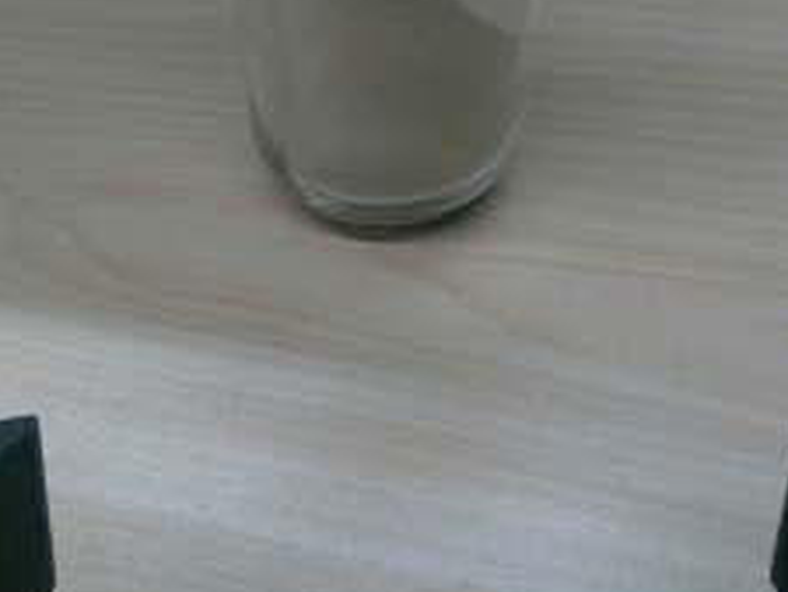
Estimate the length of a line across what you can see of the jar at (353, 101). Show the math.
True size ≈ 7.6 cm
Edges: (250, 101), (523, 101)
Size in the image = 523 - 250 = 273 px
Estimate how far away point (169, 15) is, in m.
0.297
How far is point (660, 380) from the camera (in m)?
0.188
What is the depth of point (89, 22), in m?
0.297
